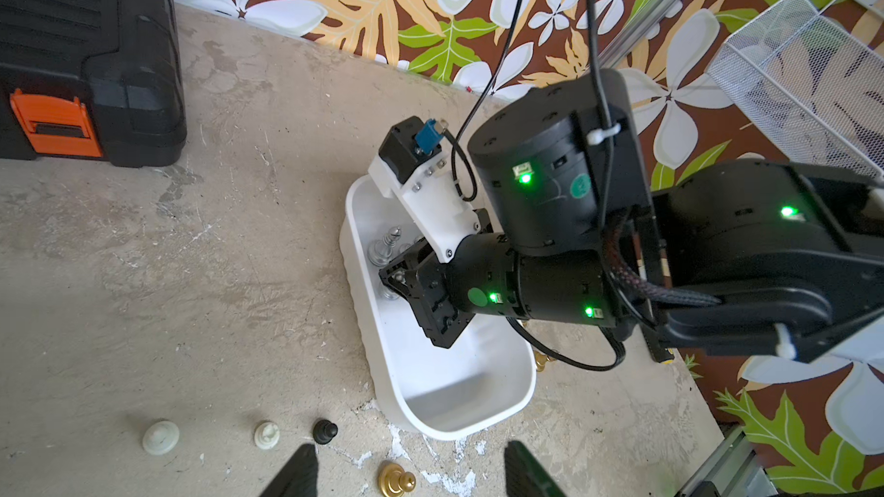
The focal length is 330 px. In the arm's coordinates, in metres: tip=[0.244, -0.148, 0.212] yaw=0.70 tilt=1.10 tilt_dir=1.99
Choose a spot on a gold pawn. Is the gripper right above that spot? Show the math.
Gold pawn: pixel (395, 480)
Spot straight below the gripper: (290, 481)
Error right in the image ≈ 0.082 m
Error up in the image ≈ 0.001 m
Image right, in the arm's axes = (cos(yaw), sin(yaw)) = (cos(0.70), sin(0.70)) = (0.765, 0.644)
Image up, in the arm's axes = (-sin(yaw), cos(yaw)) = (-0.644, 0.765)
Move = error right × image right + error up × image up = 0.082 × (0.765, 0.644) + 0.001 × (-0.644, 0.765) = (0.062, 0.054) m
Target = tip + move = (0.244, -0.148) + (0.062, 0.054) = (0.306, -0.094) m
Length of the move = √(0.062² + 0.054²) = 0.082 m
Lined up (within 0.02 m)? 0.082 ≥ 0.02, so no
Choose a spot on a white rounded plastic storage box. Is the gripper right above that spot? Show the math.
White rounded plastic storage box: pixel (446, 392)
Spot straight below the gripper: (290, 481)
Error right in the image ≈ 0.142 m
Error up in the image ≈ 0.077 m
Image right, in the arm's axes = (cos(yaw), sin(yaw)) = (cos(0.70), sin(0.70)) = (0.765, 0.644)
Image up, in the arm's axes = (-sin(yaw), cos(yaw)) = (-0.644, 0.765)
Move = error right × image right + error up × image up = 0.142 × (0.765, 0.644) + 0.077 × (-0.644, 0.765) = (0.059, 0.150) m
Target = tip + move = (0.244, -0.148) + (0.059, 0.150) = (0.303, 0.002) m
Length of the move = √(0.059² + 0.150²) = 0.161 m
Lined up (within 0.02 m)? 0.161 ≥ 0.02, so no
